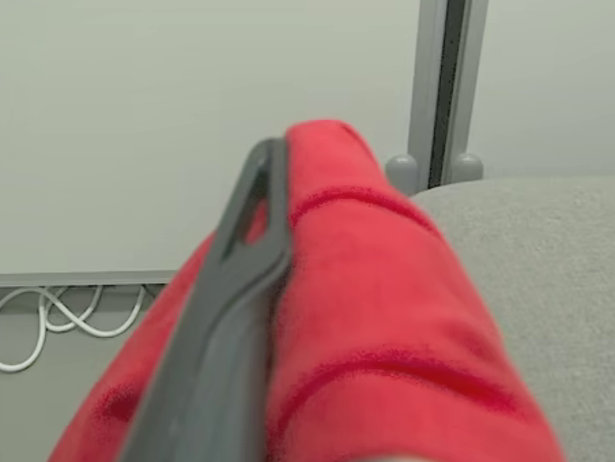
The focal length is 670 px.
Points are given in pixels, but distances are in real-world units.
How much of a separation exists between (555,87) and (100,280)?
609 millimetres

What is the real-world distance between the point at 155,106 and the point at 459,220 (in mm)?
411

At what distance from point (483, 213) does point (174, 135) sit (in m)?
0.41

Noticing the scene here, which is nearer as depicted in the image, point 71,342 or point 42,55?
point 42,55

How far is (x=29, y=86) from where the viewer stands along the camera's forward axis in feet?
2.38

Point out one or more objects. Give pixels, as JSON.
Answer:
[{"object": "cloth", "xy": [388, 323]}]

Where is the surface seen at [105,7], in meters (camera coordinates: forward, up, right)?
(0.682, 0.236, -0.217)

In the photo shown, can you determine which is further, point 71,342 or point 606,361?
point 71,342

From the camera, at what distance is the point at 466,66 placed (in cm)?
74.2

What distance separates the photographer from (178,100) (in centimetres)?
74.4

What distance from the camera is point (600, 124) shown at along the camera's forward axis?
787 mm

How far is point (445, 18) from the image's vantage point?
0.72 metres

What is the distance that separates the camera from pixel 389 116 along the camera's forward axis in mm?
769

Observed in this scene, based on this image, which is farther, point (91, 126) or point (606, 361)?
point (91, 126)

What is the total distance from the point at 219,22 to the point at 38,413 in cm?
48.0

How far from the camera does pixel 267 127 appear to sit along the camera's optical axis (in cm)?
76.3

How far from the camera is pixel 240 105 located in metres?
0.75

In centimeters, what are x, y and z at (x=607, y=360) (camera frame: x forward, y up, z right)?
(33.9, -6.3, 14.7)
